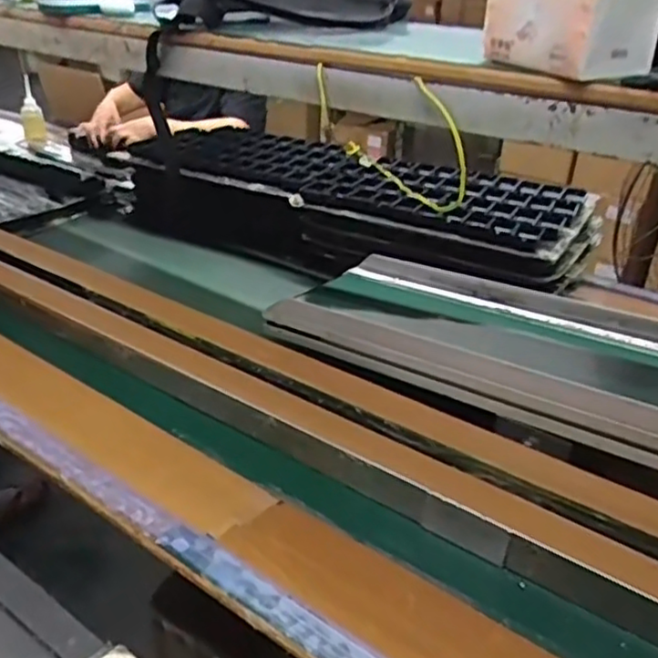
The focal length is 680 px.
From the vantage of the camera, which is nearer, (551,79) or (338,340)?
(551,79)

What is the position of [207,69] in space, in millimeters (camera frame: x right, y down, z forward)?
(-145, -307, 829)

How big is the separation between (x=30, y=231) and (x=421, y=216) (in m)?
0.806

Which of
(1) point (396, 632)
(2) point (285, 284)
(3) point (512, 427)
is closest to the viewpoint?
(1) point (396, 632)

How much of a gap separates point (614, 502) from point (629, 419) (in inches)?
3.42

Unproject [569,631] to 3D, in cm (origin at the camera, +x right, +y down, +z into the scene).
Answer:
(22.0, 27.7, 59.9)

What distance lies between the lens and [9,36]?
1.038 m

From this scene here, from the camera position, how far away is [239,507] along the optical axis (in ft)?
2.388

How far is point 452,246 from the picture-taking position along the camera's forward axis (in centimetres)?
110.9

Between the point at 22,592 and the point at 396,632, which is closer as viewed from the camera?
the point at 396,632

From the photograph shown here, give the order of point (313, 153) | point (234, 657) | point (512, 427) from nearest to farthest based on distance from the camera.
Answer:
point (512, 427)
point (234, 657)
point (313, 153)

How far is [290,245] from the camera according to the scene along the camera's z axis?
1.284 meters

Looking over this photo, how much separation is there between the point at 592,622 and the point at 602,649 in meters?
0.034

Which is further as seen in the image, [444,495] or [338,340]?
[338,340]

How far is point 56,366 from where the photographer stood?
967 millimetres

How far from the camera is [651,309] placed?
3.916 ft

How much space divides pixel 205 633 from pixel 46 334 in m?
0.498

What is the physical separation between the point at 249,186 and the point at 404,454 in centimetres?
71.1

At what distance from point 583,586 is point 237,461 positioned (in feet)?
1.315

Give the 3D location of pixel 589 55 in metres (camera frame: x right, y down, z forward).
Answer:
(0.221, -0.231, 0.590)

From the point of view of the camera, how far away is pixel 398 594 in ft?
2.055

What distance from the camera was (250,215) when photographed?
131.3 centimetres

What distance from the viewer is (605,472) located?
720 mm
